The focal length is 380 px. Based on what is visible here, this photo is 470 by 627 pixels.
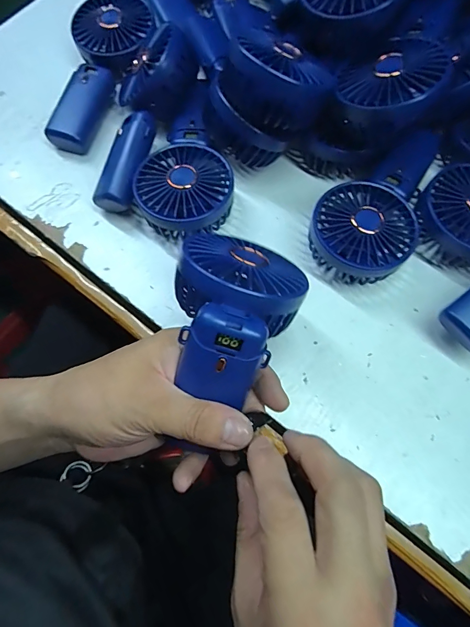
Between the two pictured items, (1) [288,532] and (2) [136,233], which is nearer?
(1) [288,532]

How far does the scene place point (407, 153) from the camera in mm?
346

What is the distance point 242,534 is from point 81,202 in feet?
1.071

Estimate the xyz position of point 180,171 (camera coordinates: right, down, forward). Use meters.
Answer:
(-0.047, -0.121, 0.329)

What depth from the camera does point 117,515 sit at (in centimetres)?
37.8

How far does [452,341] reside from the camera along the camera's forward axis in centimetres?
32.5

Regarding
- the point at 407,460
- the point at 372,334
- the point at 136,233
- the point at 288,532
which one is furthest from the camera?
the point at 136,233

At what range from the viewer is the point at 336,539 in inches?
6.32

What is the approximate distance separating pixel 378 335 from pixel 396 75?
20.4cm

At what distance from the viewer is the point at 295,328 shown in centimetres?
32.9

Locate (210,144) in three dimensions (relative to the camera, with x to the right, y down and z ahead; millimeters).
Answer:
(-23, -155, 353)

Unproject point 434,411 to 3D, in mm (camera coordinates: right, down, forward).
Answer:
(159, 78, 307)

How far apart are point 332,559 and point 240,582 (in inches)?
2.15

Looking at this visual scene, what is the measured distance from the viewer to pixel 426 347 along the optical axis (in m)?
0.325

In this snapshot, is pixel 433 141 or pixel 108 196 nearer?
pixel 108 196

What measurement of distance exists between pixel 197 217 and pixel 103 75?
0.209m

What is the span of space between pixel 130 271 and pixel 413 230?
0.248 m

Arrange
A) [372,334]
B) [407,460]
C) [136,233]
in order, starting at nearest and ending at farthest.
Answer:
[407,460], [372,334], [136,233]

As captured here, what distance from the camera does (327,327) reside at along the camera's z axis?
33.1 centimetres

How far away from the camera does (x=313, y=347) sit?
12.79 inches

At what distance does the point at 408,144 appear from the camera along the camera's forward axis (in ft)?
1.152

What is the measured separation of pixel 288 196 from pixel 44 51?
343 mm

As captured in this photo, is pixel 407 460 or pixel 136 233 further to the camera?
pixel 136 233
